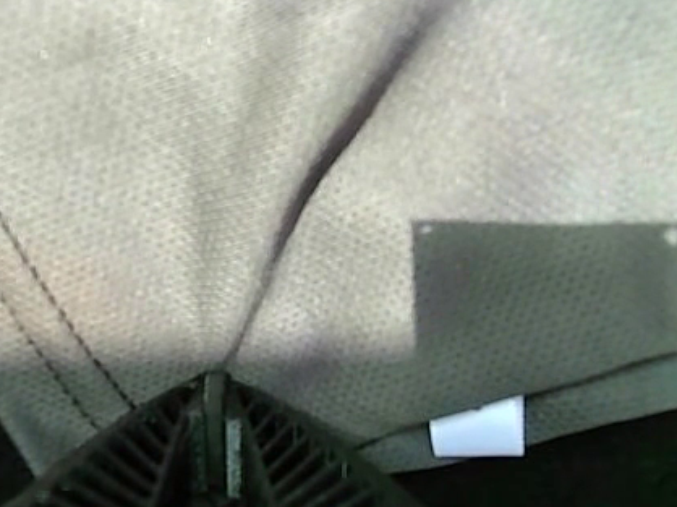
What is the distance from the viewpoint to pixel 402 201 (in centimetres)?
12.5

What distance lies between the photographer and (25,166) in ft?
0.395

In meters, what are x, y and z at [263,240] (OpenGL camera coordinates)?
(-0.013, 0.002, -0.126)

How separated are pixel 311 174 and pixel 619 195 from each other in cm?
5.5

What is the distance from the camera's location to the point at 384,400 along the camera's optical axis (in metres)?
0.128

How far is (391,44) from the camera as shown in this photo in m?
0.129

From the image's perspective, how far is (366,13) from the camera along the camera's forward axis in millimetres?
127

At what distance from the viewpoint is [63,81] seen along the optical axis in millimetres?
122

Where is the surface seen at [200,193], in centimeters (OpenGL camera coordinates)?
(-2.4, 1.0, -12.5)

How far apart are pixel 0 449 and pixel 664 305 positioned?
12.4 cm

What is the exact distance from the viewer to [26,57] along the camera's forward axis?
0.121m

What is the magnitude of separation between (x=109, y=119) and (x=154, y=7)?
0.066ft

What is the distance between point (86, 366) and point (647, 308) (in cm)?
9.7

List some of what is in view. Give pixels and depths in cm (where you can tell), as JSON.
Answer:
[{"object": "white tag", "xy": [478, 428], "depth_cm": 13.2}, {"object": "fabric", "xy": [212, 438]}]

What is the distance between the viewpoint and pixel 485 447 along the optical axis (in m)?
0.133
